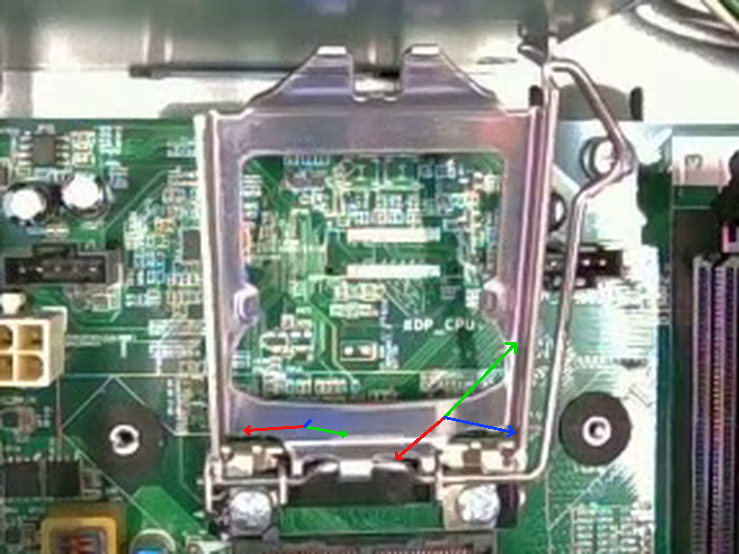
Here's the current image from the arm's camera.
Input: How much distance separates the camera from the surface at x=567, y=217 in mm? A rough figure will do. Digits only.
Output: 161
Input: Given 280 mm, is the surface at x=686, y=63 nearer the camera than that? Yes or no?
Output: yes
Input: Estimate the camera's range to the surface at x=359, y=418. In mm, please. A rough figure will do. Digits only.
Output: 157
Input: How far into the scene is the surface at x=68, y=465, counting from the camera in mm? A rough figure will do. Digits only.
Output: 157
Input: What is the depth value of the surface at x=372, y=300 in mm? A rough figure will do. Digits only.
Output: 162
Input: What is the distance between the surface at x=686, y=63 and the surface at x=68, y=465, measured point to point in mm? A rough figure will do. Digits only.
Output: 121
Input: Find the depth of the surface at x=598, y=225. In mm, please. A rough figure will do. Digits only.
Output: 166
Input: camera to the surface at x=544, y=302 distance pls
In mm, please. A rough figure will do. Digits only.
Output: 159
